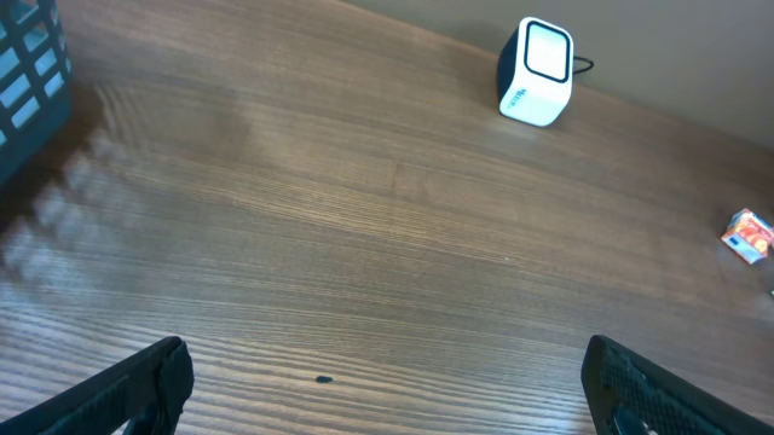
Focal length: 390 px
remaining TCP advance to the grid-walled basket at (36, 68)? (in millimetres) 236 mm
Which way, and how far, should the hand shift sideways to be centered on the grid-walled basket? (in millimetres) 259 mm to the left
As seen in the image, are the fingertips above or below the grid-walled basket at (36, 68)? below
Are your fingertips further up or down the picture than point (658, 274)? down
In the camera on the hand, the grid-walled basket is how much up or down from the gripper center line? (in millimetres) 46 mm up
